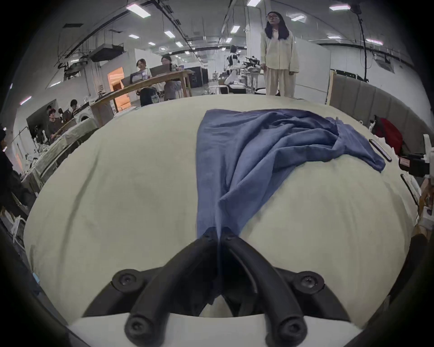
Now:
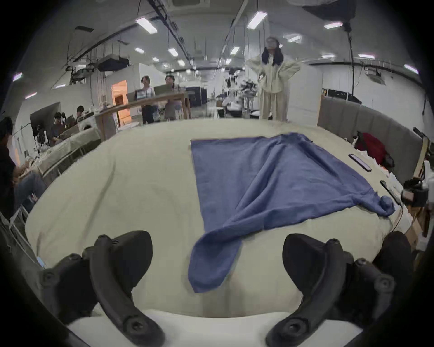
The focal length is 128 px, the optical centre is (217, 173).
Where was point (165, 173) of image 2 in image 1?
[150, 162]
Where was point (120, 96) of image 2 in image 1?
[118, 84]
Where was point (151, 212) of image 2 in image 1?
[126, 225]
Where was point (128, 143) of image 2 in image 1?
[119, 129]
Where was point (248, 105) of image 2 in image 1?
[252, 84]
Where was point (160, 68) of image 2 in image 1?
[157, 52]
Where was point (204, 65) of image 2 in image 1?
[203, 45]
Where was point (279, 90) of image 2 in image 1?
[287, 66]
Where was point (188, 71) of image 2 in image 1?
[186, 52]
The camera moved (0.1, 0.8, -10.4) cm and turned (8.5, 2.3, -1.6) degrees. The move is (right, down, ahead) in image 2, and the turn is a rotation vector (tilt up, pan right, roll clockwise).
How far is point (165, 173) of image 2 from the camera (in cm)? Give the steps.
Match in image 1: (150, 162)
Lens distortion: too large to triangulate
Depth by eye ≈ 33.2 cm
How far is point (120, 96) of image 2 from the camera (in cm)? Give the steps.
Match in image 1: (118, 84)
Lens distortion: too large to triangulate
Depth by eye ≈ 470.5 cm
